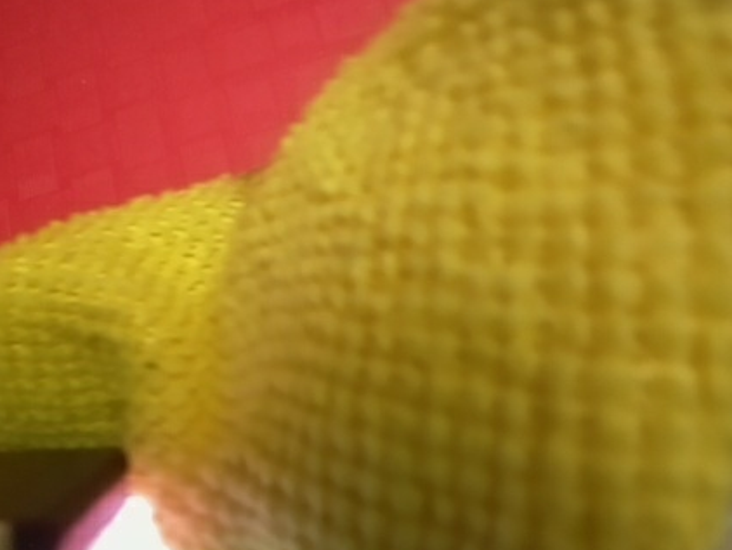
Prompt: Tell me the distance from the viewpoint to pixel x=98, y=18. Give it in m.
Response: Pixel x=98, y=18 sits about 0.088 metres away.

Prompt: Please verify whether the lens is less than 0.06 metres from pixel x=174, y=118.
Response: no

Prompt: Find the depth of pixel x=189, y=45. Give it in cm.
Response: Its depth is about 8.9 centimetres.

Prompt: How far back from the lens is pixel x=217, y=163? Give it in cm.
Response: The depth is 8.6 centimetres.

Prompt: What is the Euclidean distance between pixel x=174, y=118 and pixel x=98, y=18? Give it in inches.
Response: Close to 0.9 inches.

